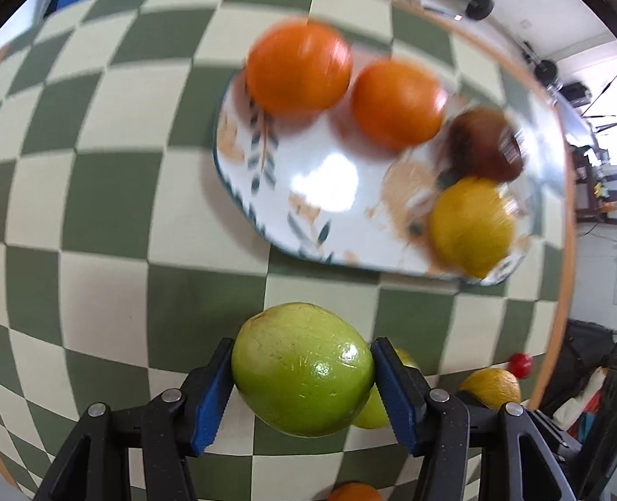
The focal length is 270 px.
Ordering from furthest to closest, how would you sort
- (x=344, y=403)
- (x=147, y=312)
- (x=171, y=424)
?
(x=147, y=312), (x=344, y=403), (x=171, y=424)

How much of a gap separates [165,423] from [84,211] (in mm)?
173

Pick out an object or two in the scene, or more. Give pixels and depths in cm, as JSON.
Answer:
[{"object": "floral plate", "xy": [302, 217], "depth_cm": 17.1}, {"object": "green fruit", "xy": [302, 373], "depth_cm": 8.9}, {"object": "yellow citrus", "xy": [470, 228], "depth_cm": 14.2}, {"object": "dark red-brown fruit", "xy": [485, 143], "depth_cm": 14.8}]

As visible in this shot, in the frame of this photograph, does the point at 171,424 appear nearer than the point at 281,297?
Yes

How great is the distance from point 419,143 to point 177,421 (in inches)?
7.61

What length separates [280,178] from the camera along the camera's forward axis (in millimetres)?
170

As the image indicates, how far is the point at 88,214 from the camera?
14.8 centimetres

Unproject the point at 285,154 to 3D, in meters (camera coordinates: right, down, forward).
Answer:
(-0.015, -0.064, 0.171)

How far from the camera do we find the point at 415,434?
5.9 cm

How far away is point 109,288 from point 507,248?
0.910ft

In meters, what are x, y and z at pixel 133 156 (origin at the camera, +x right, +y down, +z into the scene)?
(-0.123, -0.069, 0.155)

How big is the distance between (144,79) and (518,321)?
44.7cm

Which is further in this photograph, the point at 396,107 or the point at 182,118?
the point at 182,118

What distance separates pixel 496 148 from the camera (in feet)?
0.482

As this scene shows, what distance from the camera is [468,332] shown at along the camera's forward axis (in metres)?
0.222

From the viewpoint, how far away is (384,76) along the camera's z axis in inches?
5.28

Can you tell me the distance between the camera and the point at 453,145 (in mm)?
171

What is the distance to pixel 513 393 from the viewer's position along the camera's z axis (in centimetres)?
14.7
